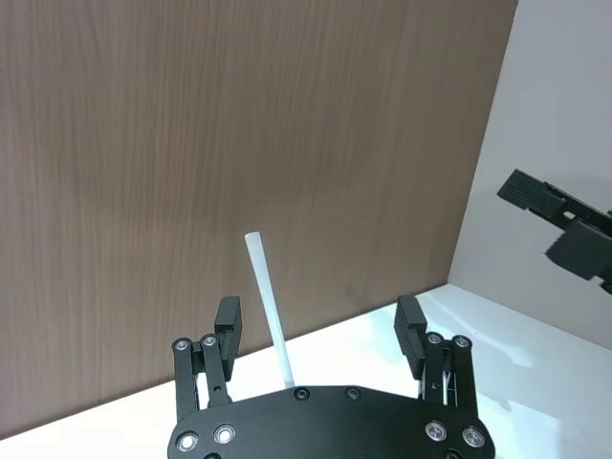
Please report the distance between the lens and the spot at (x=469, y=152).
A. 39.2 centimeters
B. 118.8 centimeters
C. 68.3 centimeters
C
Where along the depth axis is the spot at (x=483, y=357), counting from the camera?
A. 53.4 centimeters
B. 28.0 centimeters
A
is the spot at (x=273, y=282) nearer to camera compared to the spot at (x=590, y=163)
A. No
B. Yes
B
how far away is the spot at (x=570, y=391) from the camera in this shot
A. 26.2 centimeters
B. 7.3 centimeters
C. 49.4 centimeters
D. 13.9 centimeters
C
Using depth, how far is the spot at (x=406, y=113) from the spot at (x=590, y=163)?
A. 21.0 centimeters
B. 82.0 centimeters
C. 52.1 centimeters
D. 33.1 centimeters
D
